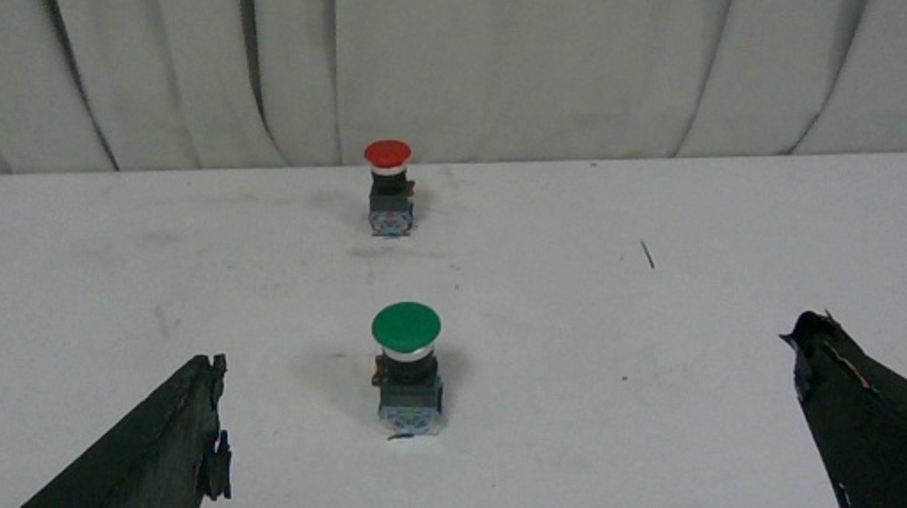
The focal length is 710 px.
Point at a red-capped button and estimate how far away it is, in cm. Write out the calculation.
Location: (383, 155)
Edge pixels: (365, 154), (409, 154)
Size in the image = 409 − 365 = 44 px
Real size ≈ 3.6 cm
Depth = focal length × real size ÷ size in the image = 710 × 3.6 ÷ 44 = 58.1 cm
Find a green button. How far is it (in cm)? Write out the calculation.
Location: (408, 325)
Edge pixels: (372, 327), (440, 327)
Size in the image = 440 − 372 = 68 px
Real size ≈ 3.7 cm
Depth = focal length × real size ÷ size in the image = 710 × 3.7 ÷ 68 = 38.6 cm
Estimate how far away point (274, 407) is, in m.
0.438
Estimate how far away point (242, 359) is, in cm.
47.7
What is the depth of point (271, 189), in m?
0.673
